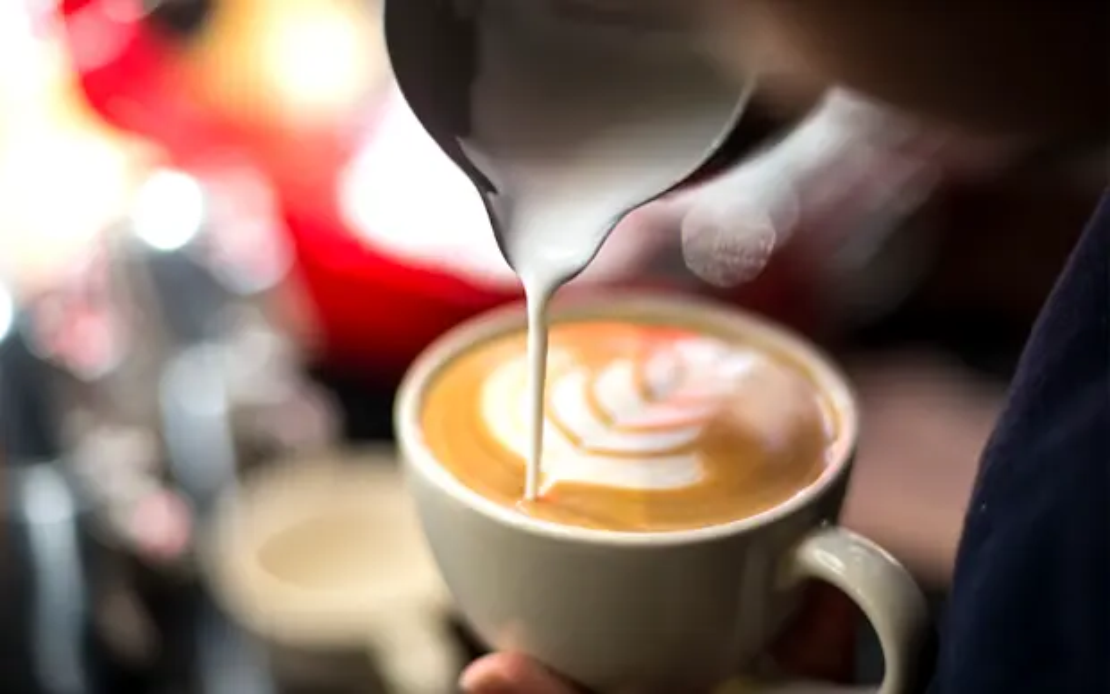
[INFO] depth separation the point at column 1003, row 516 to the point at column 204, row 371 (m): 0.258
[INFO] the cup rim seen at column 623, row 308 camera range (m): 0.510
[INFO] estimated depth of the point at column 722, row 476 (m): 0.456
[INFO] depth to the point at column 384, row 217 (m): 0.683
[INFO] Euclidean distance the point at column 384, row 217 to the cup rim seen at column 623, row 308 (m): 0.188
